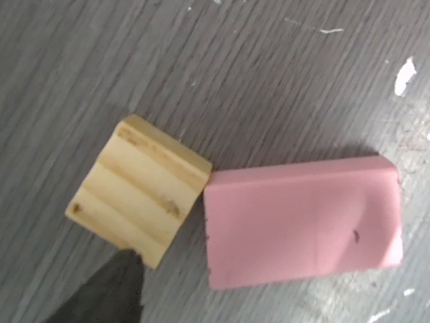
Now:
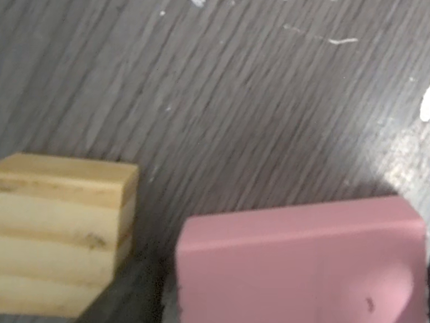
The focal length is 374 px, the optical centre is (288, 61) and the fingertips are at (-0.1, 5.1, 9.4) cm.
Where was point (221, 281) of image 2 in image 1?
[238, 214]
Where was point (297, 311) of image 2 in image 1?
[296, 239]
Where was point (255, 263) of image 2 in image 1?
[264, 200]
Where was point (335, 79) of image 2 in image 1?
[326, 61]
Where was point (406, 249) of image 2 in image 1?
[385, 195]
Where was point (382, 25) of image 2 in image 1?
[362, 18]
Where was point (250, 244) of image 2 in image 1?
[259, 185]
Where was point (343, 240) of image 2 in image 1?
[332, 183]
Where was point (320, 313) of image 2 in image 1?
[317, 241]
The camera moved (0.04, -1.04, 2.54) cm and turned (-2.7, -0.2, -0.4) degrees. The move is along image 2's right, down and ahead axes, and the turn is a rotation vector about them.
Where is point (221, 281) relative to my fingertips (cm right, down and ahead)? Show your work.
Same point in image 1: (238, 214)
Lens distortion: small
With the camera's turn undone = (238, 214) rotated by (2.7, 0.2, 0.4) degrees = (239, 193)
Disparity in y = 193 − 281 = -88 px
Pixels from centre = 193 − 61 = 132 px
Depth = (focal length × move down − pixels from centre × move ahead) / disparity = (374 × (-1.04) − 132 × 2.54) / (-88) = (-388.96 − 335.28) / (-88) = -724.24 / (-88) = 8.2 cm
Right of the camera ≈ -1.5 cm
Down from the camera ≈ 4.5 cm
Offset = (right, down, depth) − fingertips = (-1.5, 4.5, 8.2) − (-0.1, 5.1, 9.4) = (-1.4, -0.6, -1.2) cm
Is that point where the fingertips would close? maybe
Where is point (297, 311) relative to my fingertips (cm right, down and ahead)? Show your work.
Same point in image 1: (296, 239)
Lens distortion: small
With the camera's turn undone = (296, 239) rotated by (2.7, 0.2, 0.4) degrees = (296, 218)
Disparity in y = 218 − 311 = -93 px
Pixels from centre = 218 − 61 = 157 px
Depth = (focal length × move down − pixels from centre × move ahead) / disparity = (374 × (-1.04) − 157 × 2.54) / (-93) = (-388.96 − 398.78) / (-93) = -787.74 / (-93) = 8.5 cm
Right of the camera ≈ 0.2 cm
Down from the camera ≈ 5.3 cm
Offset = (right, down, depth) − fingertips = (0.2, 5.3, 8.5) − (-0.1, 5.1, 9.4) = (0.3, 0.2, -0.9) cm
Is that point where the fingertips would close? yes
